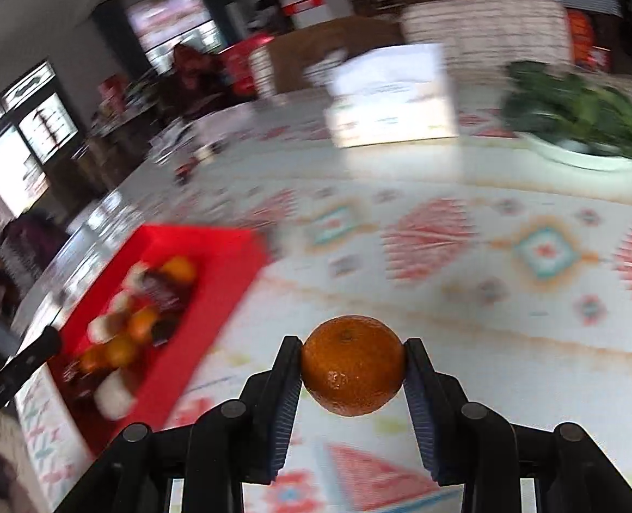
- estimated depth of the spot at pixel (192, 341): 23.6 cm
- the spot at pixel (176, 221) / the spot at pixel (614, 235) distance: 50.3 cm
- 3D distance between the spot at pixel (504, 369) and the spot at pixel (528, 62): 35.7 cm
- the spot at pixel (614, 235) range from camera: 17.3 cm
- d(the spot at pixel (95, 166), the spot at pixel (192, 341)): 479.7 cm
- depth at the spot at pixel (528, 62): 28.9 cm
